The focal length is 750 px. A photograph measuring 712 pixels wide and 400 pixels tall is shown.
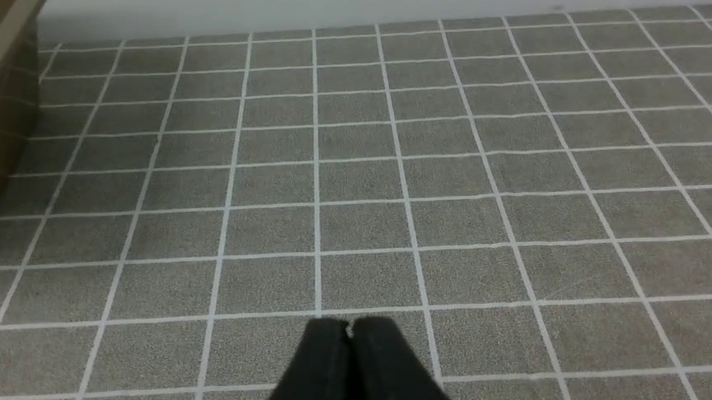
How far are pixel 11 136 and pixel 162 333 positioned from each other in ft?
0.53

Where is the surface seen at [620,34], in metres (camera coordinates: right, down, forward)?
(0.193, -0.122, 0.554)

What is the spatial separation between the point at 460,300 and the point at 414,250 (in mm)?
39

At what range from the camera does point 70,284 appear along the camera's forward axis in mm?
356

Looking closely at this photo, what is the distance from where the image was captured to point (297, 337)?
1.070 feet

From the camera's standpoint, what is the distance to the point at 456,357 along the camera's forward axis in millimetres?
316

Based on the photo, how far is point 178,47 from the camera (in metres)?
0.56

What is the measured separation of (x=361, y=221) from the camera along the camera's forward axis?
0.39m

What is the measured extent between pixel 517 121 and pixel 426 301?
16.7cm

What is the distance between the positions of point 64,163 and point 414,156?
0.679 ft

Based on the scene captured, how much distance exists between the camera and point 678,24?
0.56 meters

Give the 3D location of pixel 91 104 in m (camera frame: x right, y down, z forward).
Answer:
(-0.177, -0.064, 0.493)

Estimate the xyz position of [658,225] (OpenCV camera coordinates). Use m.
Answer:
(0.151, 0.013, 0.382)

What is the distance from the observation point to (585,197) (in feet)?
1.32

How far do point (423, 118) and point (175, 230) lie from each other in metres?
0.17

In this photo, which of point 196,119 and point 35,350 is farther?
point 196,119

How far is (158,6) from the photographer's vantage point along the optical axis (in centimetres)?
56.2

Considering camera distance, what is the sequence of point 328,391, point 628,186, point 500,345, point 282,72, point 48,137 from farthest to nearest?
point 282,72 → point 48,137 → point 628,186 → point 500,345 → point 328,391

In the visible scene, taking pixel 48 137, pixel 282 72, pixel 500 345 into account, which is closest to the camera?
pixel 500 345

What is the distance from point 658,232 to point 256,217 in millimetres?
203

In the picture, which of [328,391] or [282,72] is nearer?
[328,391]

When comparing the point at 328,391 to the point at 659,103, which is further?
the point at 659,103

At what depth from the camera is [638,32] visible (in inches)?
21.86
